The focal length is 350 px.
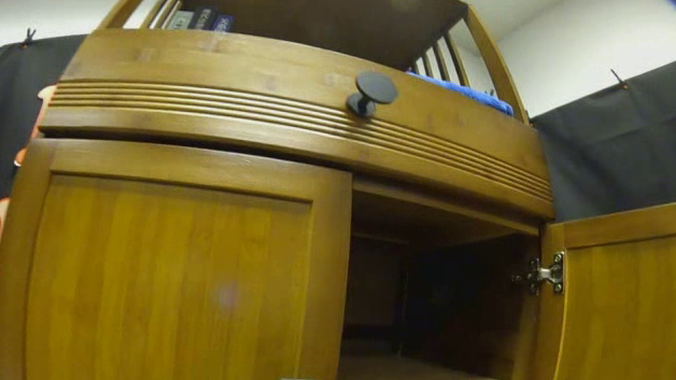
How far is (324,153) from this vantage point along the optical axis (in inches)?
9.82

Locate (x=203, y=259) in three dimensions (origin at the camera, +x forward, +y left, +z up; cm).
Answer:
(20.2, 8.5, -4.9)

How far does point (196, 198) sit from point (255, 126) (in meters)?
0.071

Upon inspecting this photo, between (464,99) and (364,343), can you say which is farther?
(364,343)

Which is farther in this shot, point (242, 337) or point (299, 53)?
point (299, 53)

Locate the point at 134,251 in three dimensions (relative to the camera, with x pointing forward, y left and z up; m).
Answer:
(0.187, 0.128, -0.040)

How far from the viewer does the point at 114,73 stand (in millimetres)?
213

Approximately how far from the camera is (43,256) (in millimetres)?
161

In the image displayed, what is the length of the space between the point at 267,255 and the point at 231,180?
0.062 meters

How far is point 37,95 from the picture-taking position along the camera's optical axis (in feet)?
2.193

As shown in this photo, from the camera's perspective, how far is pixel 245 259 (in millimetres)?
212

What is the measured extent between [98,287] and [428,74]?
2.461 ft

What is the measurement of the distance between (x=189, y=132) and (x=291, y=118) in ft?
0.245

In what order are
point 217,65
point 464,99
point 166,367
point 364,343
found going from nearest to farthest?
point 166,367 → point 217,65 → point 464,99 → point 364,343

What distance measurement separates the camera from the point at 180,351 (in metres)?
0.178

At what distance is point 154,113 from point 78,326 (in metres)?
0.174

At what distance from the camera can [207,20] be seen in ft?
1.695

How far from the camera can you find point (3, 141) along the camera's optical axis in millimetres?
590

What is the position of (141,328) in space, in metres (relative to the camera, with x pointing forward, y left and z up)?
(0.174, 0.122, -0.096)

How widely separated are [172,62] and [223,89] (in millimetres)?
52

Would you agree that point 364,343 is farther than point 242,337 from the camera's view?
Yes

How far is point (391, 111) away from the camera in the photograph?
0.289m

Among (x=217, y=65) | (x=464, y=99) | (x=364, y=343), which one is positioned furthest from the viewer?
(x=364, y=343)
